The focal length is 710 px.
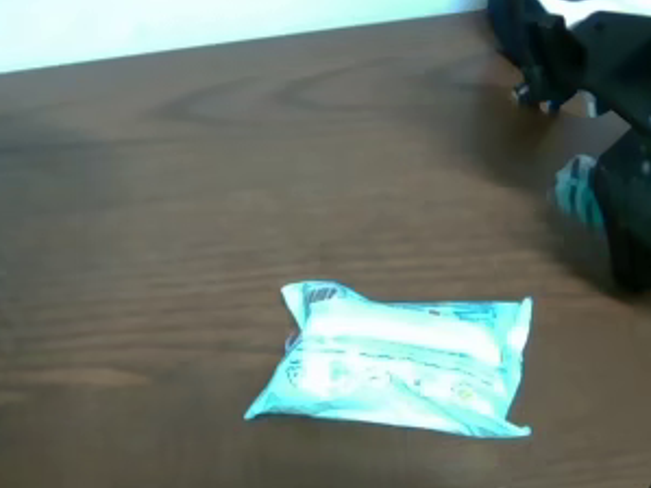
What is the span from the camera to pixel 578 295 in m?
0.372

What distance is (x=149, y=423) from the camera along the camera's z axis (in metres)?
0.324

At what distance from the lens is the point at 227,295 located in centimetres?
38.3

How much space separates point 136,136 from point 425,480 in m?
0.321

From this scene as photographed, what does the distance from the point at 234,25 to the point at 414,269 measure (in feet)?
0.990

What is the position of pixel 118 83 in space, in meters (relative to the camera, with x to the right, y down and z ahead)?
(-0.164, -0.126, 0.555)

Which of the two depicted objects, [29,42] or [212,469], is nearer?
[212,469]

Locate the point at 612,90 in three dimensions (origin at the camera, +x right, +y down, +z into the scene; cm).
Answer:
(12.0, -6.4, 30.3)

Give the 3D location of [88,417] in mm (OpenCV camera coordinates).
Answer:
(-113, 82, 329)

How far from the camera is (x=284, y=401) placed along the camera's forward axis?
31.9 centimetres

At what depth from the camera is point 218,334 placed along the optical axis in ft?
1.192

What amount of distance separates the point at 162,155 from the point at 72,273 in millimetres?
115

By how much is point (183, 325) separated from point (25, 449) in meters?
0.097

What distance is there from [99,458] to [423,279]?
18.8cm

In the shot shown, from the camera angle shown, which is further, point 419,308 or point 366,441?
point 419,308

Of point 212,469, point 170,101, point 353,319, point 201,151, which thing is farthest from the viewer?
point 170,101

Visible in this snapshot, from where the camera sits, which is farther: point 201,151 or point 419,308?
point 201,151

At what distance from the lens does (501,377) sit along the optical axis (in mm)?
325

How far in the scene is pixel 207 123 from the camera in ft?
1.660

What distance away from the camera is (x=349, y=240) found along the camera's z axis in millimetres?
411

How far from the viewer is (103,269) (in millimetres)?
401

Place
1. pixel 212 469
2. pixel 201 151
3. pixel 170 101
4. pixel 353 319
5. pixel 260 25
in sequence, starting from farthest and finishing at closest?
pixel 260 25
pixel 170 101
pixel 201 151
pixel 353 319
pixel 212 469

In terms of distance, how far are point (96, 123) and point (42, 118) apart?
0.046 metres
